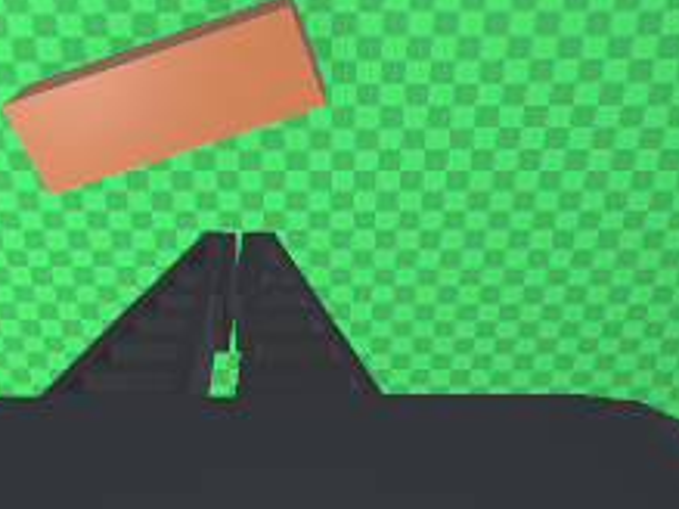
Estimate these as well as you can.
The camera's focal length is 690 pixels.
Estimate the true distance between the block at (168, 94) and point (404, 150). I need it in millimeters. Tell me briefly. -> Around 91 mm.
Say how far point (674, 100) is from point (634, 228). I need it in millimeters. Tell me briefly. -> 54 mm
Estimate the true distance between point (466, 336) and point (665, 156). I need it in millimeters. Tell me briefly. -> It comes to 108 mm.
What distance separates the block at (168, 94) from the camera? I need it in millimeters. Tell me briefly. -> Depth: 220 mm.
From where this photo was taken, how far away is point (634, 228)? I need it in millimeters. Tell me briefly. -> Roughly 281 mm from the viewpoint.
